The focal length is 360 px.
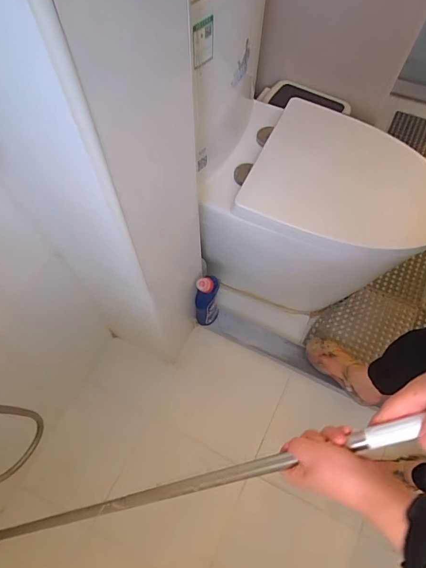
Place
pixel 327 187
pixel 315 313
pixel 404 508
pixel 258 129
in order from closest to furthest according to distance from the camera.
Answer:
pixel 404 508 < pixel 327 187 < pixel 258 129 < pixel 315 313

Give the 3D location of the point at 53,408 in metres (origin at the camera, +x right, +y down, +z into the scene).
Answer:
(-0.460, 0.360, 1.019)

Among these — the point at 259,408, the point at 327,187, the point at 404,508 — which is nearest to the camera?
the point at 404,508

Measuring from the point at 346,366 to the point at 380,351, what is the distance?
0.228 metres

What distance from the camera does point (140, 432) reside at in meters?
1.050

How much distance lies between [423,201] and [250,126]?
0.448 metres

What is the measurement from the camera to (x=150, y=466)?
101.1 centimetres

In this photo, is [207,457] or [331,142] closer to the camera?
[331,142]

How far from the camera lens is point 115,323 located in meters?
1.058

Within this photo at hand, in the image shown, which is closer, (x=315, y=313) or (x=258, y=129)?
(x=258, y=129)

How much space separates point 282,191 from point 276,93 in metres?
0.402

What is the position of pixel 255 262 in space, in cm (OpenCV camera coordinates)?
(11.9, -5.8, 103.5)

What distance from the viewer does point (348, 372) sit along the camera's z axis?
3.168 feet

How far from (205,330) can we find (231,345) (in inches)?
3.65

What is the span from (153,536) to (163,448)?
0.219 metres

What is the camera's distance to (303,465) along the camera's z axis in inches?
15.20

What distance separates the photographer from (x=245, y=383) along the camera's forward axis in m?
1.098

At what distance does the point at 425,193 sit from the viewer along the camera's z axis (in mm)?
806

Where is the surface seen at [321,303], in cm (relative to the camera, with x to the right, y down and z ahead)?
(34.3, 6.3, 114.7)

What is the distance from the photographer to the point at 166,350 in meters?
1.114

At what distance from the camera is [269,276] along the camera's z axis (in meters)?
1.078

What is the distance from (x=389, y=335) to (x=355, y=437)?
0.865 m
